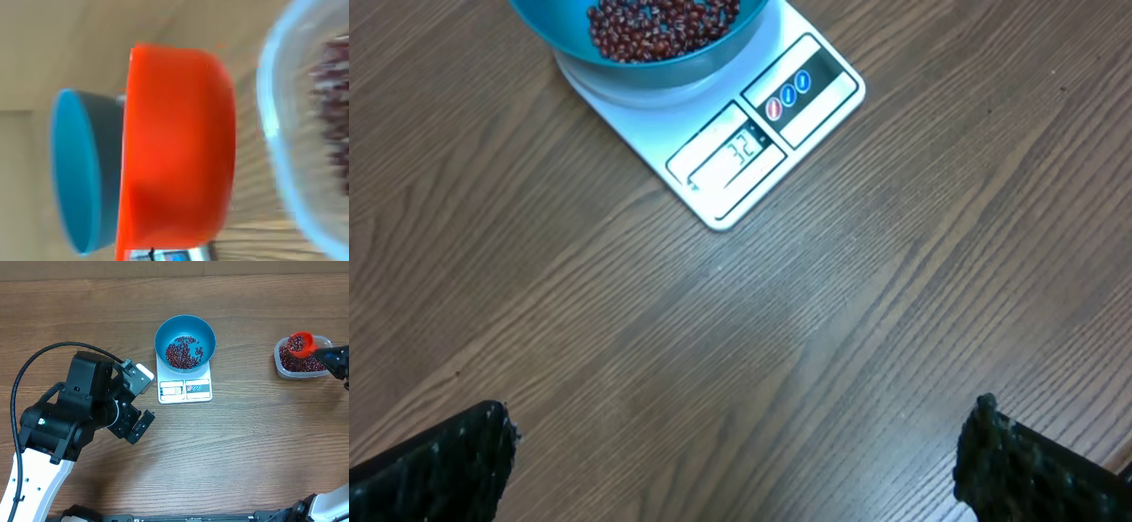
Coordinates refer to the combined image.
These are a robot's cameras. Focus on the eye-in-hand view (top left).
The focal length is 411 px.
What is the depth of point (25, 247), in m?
1.16
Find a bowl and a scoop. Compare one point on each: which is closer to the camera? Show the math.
Bowl: at (74, 169), depth ~ 48.8 cm
Scoop: at (180, 148), depth ~ 9.9 cm
Comparison: 9.9 < 48.8
Closer: scoop
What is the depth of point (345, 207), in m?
0.18
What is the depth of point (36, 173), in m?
1.13
